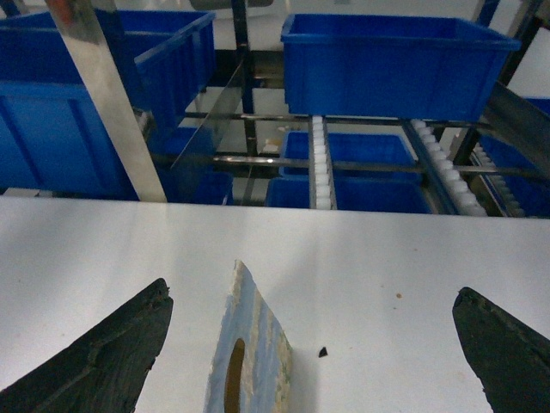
From the lens, the conveyor located at x=320, y=164 is about 61.2 centimetres away.
From the lens, the point at x=114, y=368 is about 7.3 centimetres away.
From the lens, the point at x=30, y=300 is about 35.2 centimetres away.
From the lens, the point at x=142, y=118 is about 35.7 centimetres away.
From the lens, the point at x=271, y=395 is about 23.1 centimetres away.
From the lens, the point at x=206, y=274 is about 36.9 centimetres away.
